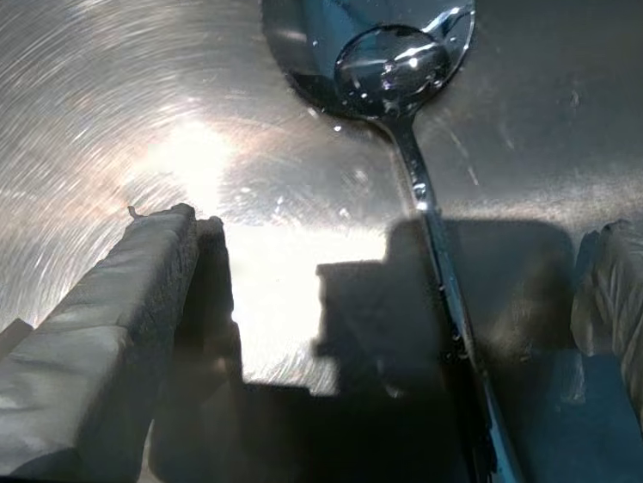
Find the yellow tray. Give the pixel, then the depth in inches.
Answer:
no yellow tray in this image
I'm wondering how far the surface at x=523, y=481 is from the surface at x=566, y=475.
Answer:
approximately 0.4 inches
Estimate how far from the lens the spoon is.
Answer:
approximately 5.4 inches
